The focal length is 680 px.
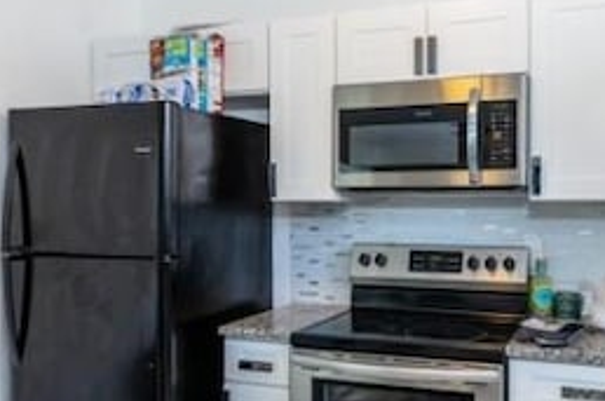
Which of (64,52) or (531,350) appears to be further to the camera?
(64,52)

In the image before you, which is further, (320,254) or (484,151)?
(320,254)

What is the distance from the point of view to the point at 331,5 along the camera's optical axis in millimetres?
3061

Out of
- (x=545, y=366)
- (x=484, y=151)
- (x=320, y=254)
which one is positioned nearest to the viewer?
(x=545, y=366)

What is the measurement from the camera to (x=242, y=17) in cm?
326

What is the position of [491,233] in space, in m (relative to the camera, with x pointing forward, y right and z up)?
(2.71, 0.78, -0.13)

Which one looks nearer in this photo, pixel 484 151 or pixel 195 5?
pixel 484 151

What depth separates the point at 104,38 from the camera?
323cm

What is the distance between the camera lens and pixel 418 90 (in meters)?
2.49

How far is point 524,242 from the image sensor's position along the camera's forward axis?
8.73 feet

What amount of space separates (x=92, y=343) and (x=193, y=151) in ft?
2.58

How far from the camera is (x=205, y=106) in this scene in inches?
109

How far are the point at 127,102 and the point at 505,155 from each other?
1.38 meters

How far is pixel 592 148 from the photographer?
7.49 ft

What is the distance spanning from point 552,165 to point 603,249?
1.53 feet

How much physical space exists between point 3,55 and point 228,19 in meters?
0.99

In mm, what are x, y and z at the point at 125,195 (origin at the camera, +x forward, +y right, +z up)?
(2457, -602, 15)

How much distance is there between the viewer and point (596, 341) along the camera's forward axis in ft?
6.93

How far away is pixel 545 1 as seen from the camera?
2.34 meters

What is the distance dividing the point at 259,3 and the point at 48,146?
1193mm

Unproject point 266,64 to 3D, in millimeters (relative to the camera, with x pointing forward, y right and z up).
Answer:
(2849, -135, 560)

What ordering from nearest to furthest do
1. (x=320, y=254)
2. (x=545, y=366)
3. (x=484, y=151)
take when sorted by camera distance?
(x=545, y=366) → (x=484, y=151) → (x=320, y=254)

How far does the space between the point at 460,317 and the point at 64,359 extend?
4.91ft
